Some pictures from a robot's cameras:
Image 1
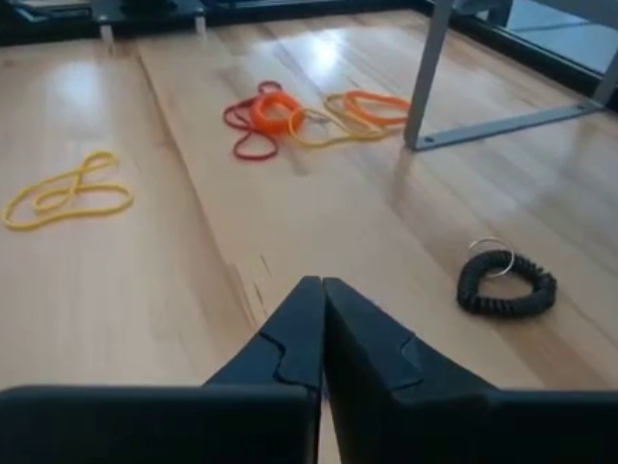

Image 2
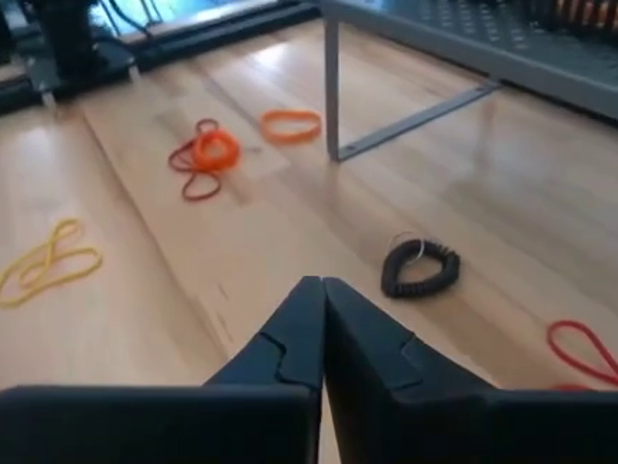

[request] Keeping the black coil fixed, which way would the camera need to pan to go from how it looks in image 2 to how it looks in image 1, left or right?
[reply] Left.
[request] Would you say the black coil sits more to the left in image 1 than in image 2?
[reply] No.
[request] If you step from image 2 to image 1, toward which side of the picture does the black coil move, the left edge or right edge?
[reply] Right edge.
